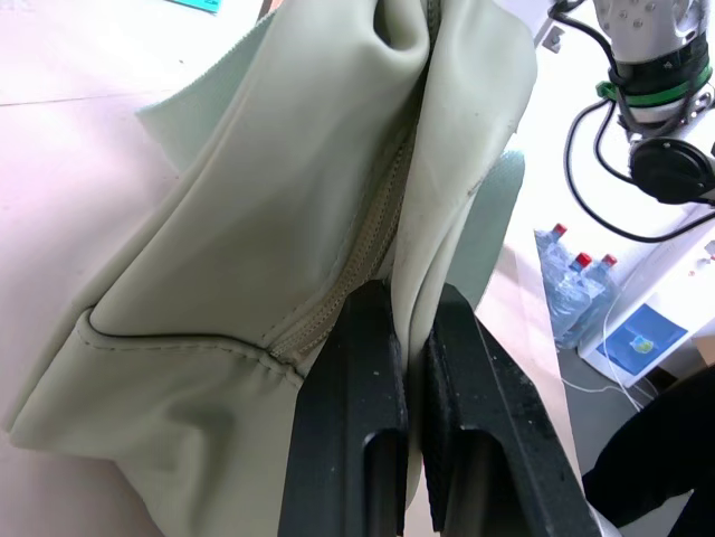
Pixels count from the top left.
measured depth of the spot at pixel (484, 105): 0.073m
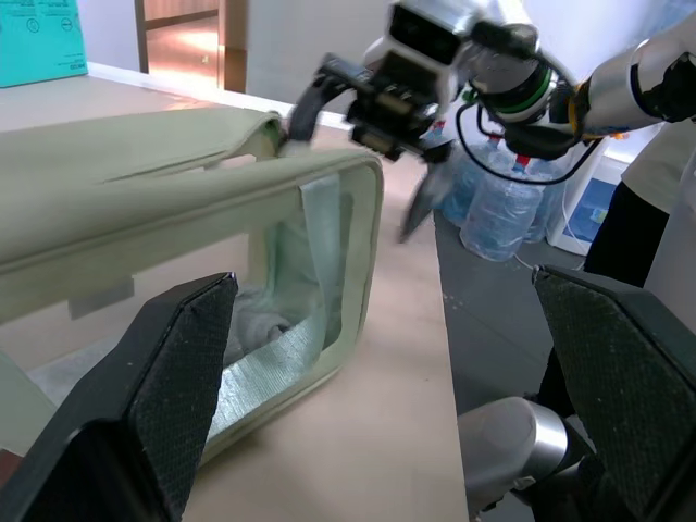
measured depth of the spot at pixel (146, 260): 0.145m
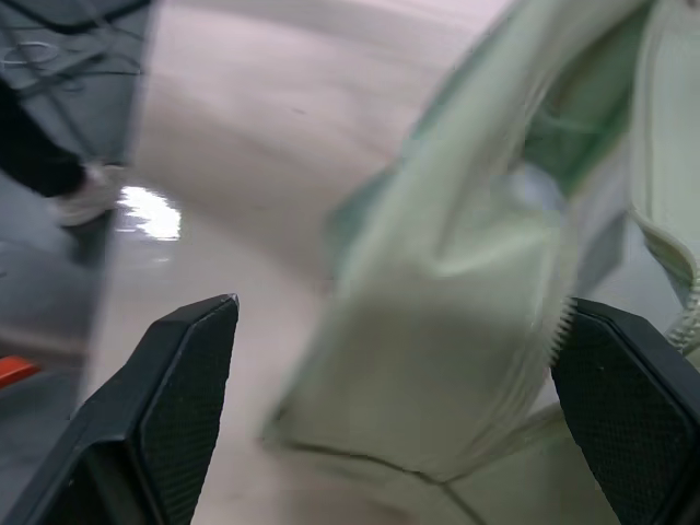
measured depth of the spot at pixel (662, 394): 0.064m
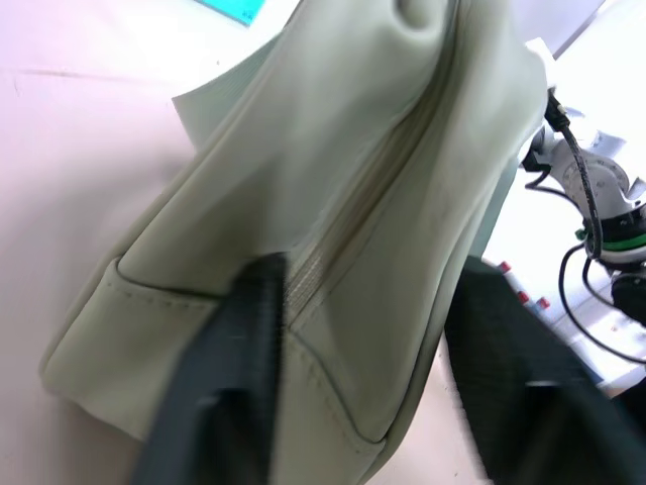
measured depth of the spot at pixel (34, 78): 0.233m
